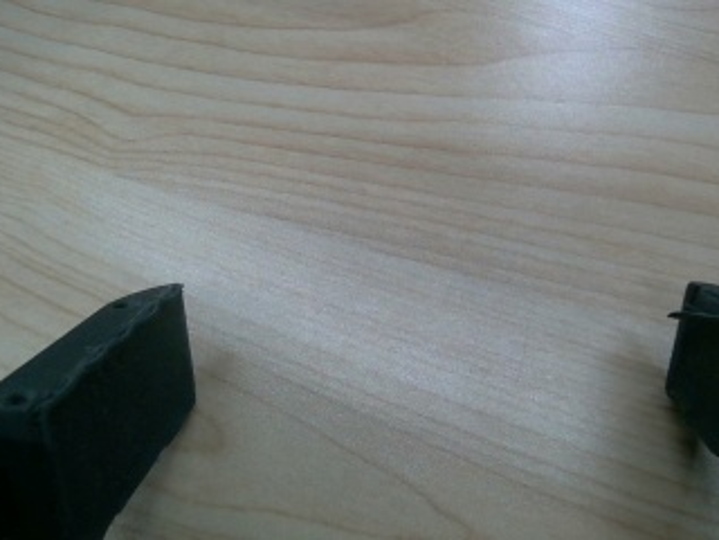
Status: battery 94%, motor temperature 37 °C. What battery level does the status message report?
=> The battery level is reported as 94%.
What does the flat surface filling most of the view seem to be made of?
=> It seems to be made of wood, or a laminate with a wood-grain finish.
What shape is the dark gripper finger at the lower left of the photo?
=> It is a chunky, angular block with a sloping top edge that comes to a corner.
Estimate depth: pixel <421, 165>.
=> 12.0 centimetres
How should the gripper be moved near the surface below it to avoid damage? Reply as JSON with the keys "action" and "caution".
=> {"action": "lower the fingers slowly and stop at light contact", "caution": "avoid dragging the fingers, which could scratch the surface"}
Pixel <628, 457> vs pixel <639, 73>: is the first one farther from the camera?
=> no
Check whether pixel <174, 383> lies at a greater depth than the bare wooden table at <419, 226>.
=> no
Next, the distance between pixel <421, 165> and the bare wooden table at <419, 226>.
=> 1.7 centimetres
